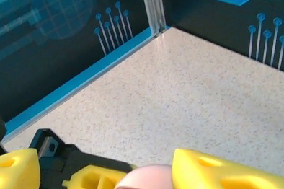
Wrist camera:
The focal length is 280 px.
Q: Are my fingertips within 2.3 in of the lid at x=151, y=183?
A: yes
